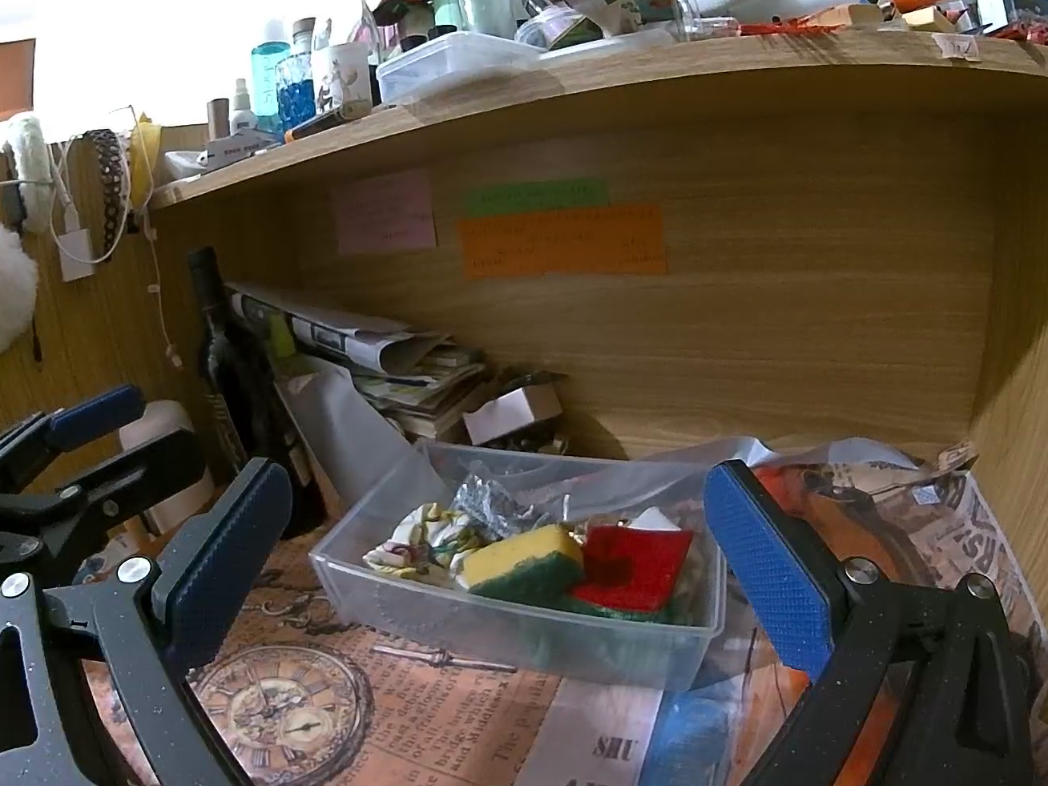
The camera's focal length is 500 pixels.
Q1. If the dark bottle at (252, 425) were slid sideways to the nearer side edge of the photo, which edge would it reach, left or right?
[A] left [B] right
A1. A

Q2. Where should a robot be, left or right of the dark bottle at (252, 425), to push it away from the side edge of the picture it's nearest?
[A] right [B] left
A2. B

